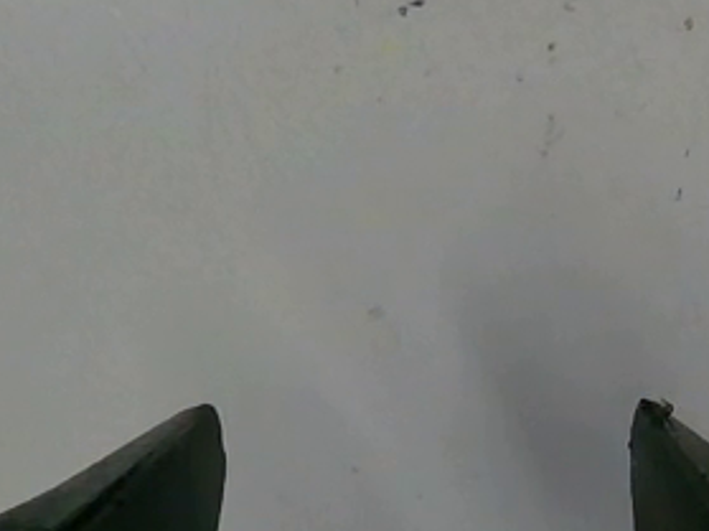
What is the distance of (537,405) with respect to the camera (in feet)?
0.84

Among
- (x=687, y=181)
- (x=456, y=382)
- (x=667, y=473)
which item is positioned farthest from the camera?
(x=456, y=382)

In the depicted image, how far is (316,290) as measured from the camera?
9.97 inches

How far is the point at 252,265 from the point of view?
0.25 metres

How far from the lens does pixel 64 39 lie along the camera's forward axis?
24.1cm

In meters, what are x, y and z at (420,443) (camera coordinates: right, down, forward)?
(0.018, 0.047, 0.263)

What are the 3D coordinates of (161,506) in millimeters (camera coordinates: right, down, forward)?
(-23, 29, 122)

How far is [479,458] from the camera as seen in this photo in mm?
263

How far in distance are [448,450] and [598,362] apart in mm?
46

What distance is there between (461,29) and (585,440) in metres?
0.11

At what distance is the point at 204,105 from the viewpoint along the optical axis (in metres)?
0.24

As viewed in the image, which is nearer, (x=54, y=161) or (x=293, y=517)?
(x=54, y=161)

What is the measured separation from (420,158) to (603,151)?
4.4cm

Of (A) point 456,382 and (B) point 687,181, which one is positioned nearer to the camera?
(B) point 687,181

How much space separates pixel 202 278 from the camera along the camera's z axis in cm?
25.5

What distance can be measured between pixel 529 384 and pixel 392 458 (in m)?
0.04

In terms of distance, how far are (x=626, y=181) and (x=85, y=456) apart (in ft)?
0.52

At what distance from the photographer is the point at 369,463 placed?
10.50 inches

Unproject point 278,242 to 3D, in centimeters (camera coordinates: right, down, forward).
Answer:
(-1.8, -0.5, 25.0)

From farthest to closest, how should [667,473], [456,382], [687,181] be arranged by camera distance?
1. [456,382]
2. [687,181]
3. [667,473]

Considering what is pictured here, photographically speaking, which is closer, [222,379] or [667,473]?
[667,473]

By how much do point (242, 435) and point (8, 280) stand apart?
0.232 feet

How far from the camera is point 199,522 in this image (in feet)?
0.46
